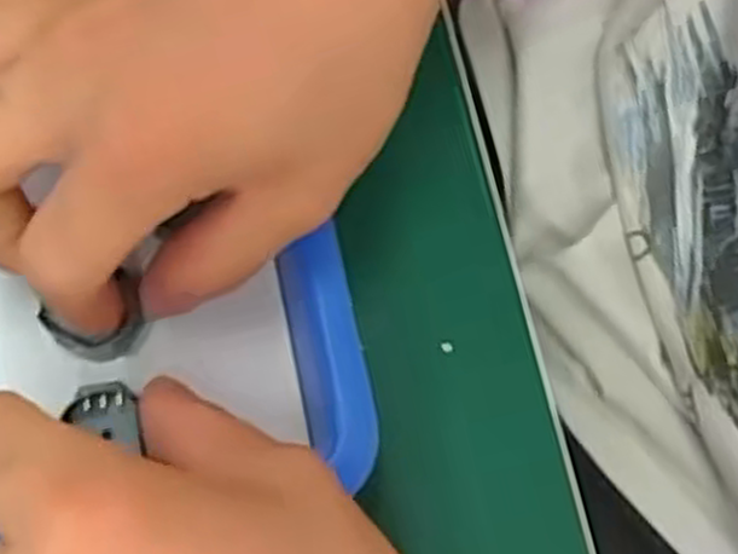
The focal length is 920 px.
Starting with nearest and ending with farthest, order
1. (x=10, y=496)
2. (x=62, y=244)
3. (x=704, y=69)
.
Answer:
(x=10, y=496), (x=62, y=244), (x=704, y=69)

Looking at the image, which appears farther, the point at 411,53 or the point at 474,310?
the point at 474,310

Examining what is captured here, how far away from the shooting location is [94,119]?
18.0 centimetres

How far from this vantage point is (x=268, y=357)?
0.819ft

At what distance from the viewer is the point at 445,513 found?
0.817 feet

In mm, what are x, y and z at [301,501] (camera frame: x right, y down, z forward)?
(-13, 43, 177)

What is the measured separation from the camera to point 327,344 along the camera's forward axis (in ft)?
0.80

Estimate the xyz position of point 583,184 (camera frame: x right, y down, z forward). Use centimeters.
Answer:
(8.3, -3.6, 36.0)

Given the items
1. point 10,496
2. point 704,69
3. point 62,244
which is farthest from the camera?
point 704,69

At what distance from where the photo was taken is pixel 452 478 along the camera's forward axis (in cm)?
25.3

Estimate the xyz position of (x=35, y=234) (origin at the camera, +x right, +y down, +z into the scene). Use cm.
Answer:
(-7.0, -0.9, 18.9)

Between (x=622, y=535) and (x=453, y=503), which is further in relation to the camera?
(x=622, y=535)

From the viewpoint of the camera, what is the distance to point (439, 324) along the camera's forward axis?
0.862ft

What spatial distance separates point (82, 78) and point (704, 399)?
228 millimetres

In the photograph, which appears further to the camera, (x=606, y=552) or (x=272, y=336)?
(x=606, y=552)

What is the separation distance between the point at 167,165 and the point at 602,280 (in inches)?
7.77

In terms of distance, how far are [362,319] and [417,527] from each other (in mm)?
58

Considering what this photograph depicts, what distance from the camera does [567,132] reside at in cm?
36.0

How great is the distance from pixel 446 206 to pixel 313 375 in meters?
0.06

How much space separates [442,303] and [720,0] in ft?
0.54

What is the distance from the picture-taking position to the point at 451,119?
0.26 metres

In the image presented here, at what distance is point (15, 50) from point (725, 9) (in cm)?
24.8

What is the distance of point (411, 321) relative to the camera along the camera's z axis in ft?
0.86
